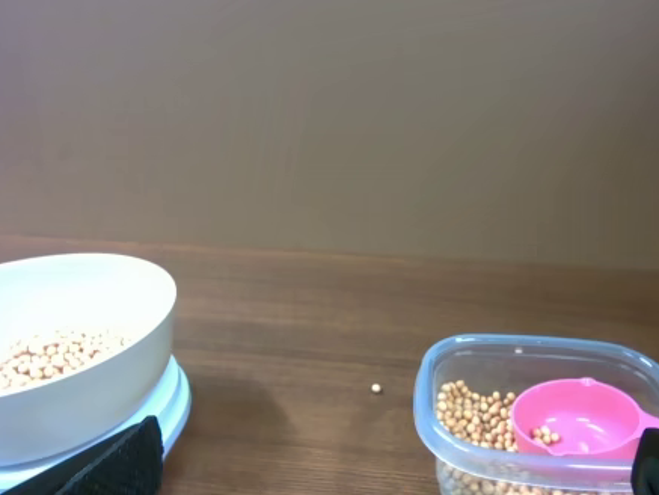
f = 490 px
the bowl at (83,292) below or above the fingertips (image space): above
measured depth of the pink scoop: 31.2 cm
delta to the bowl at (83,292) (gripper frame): 23.7 cm to the left, then 9.3 cm down, then 24.9 cm forward
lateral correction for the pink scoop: right
